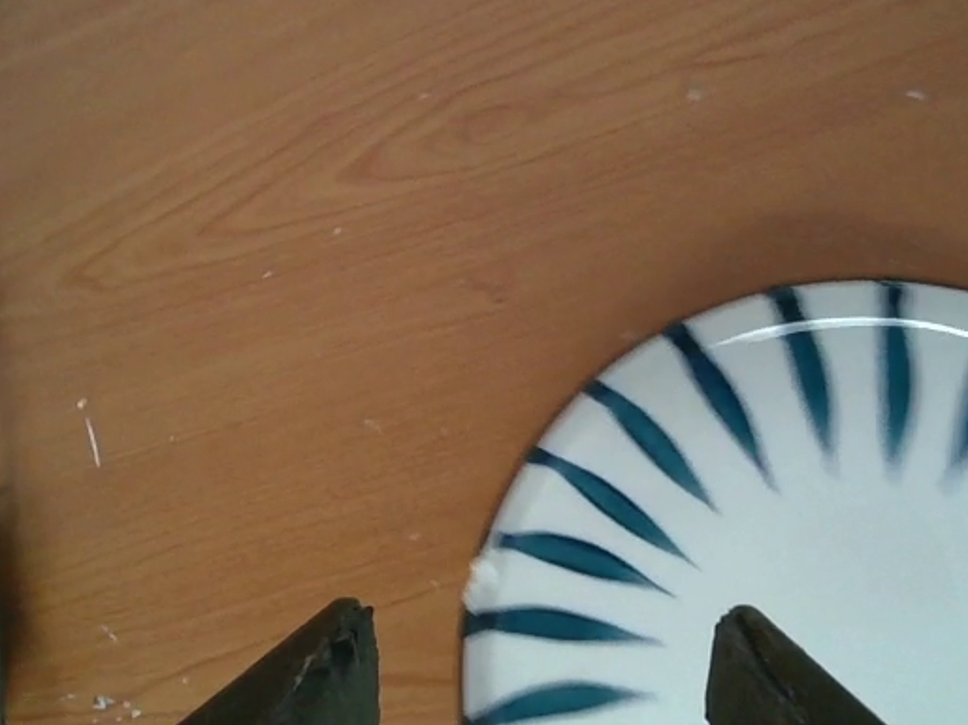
Q: Ignoring left-right and up-down, how far ahead of the fingers along the approach axis is the striped plate at pixel (x=837, y=575) (m)?
A: 0.074
Q: Is the striped plate at pixel (x=837, y=575) leftward or rightward of the gripper?
A: right
